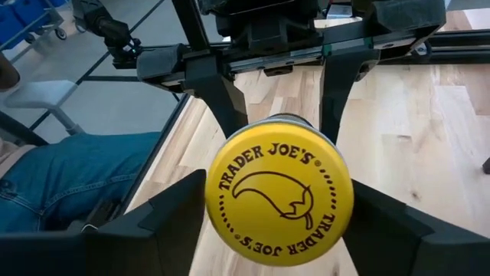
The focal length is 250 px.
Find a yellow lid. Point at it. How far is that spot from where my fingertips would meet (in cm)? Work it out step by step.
Where the fingertips would meet: at (270, 182), depth ≈ 10.9 cm
Yellow lid: at (279, 200), depth ≈ 7.7 cm
Ahead = object depth - fingertip depth = 7.7 - 10.9 = -3.2 cm
Right of the fingertips ≈ 0.0 cm
Down from the fingertips ≈ 0.0 cm
Total distance = √(ahead² + right² + down²) = √((-3.2)² + 0.0² + 0.0²) = 3.2 cm
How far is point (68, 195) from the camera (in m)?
0.63
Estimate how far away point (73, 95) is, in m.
2.18
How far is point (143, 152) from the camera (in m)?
0.65
